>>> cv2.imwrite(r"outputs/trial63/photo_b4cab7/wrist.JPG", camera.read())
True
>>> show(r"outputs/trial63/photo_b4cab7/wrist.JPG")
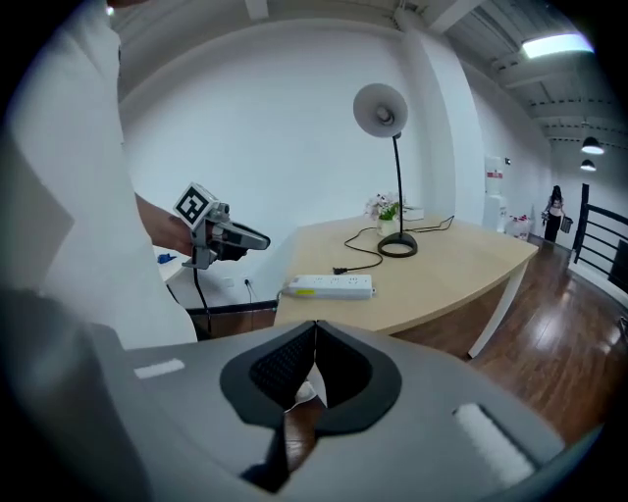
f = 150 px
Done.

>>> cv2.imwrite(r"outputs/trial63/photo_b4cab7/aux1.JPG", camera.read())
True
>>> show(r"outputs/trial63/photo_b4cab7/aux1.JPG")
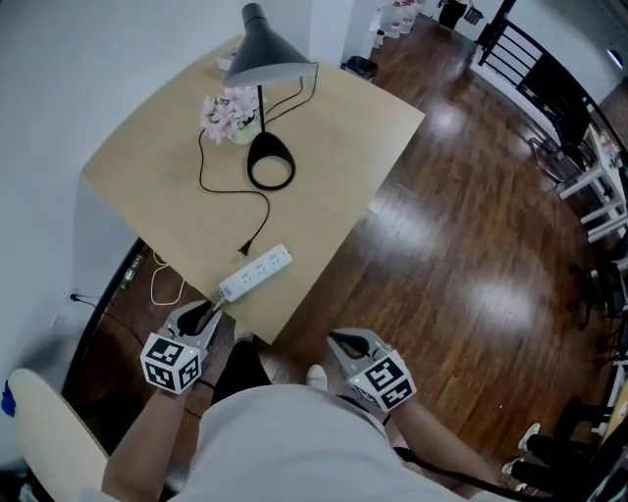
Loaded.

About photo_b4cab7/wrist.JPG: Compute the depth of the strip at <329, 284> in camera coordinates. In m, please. 0.341
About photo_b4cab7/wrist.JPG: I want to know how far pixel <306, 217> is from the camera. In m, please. 1.123
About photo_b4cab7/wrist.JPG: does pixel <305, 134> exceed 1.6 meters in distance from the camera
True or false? False.
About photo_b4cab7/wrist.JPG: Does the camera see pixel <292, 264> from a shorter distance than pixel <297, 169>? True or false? True.
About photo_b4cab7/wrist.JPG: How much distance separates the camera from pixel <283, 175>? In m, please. 1.004
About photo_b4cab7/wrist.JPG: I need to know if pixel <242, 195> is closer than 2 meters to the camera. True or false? True.
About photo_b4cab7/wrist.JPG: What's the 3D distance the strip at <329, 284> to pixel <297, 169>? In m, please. 0.946
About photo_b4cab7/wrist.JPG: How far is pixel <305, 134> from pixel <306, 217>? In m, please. 0.613
